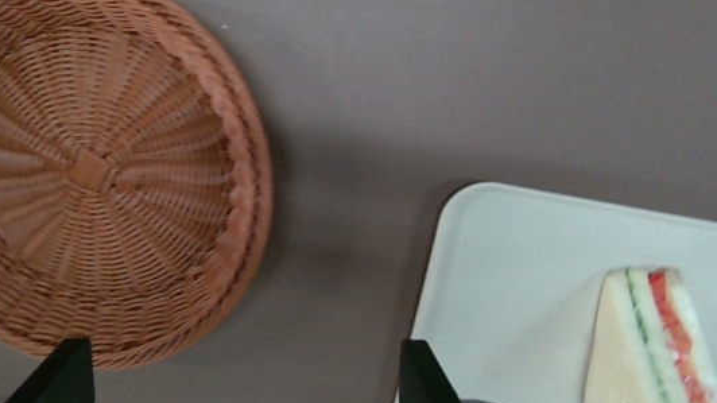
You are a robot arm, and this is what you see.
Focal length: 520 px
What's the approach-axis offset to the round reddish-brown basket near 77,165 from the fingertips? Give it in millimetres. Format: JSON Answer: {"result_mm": 254}
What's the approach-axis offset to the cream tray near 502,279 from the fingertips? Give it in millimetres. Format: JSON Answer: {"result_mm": 226}
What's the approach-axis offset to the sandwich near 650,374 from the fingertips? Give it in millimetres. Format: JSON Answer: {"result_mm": 163}
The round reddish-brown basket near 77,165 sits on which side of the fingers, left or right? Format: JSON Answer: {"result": "left"}
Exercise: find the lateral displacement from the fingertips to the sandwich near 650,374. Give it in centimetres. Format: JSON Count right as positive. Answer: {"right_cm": 25.2}
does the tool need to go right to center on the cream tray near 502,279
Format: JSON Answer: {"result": true}
